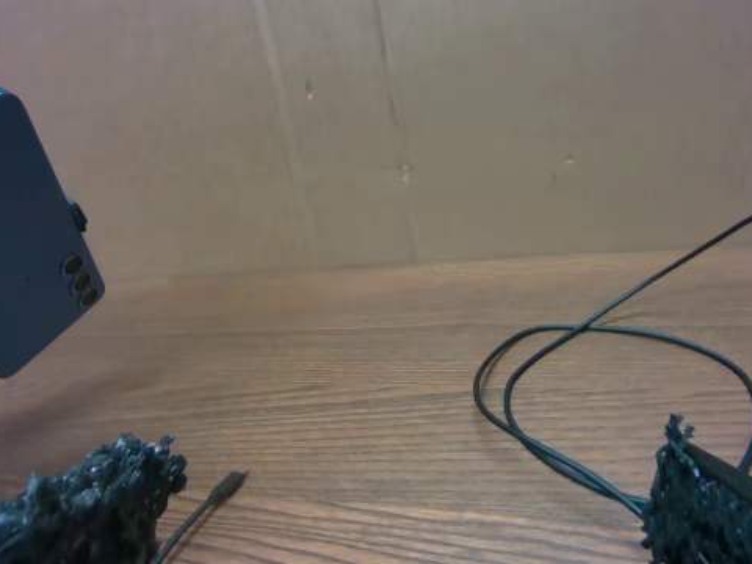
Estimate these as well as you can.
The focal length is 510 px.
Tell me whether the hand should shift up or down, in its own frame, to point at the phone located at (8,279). Down
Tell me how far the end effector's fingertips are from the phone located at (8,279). Approximately 258mm
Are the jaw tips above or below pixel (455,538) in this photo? Above
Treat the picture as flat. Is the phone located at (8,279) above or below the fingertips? Above
